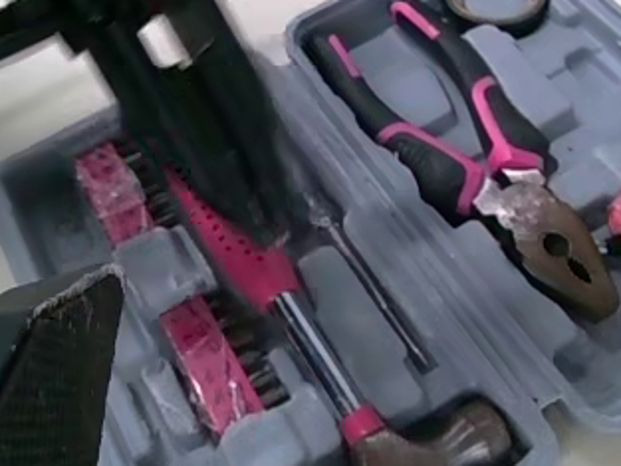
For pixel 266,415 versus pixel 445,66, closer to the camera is pixel 266,415.
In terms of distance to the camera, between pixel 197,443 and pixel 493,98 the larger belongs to pixel 493,98.
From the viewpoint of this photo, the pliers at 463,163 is 27.3 cm away.
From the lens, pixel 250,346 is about 25.5 cm away.
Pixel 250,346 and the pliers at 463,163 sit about 9.8 cm from each other.
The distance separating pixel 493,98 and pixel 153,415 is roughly 16.5 cm.
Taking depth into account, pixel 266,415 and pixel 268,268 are 5.0 cm apart.
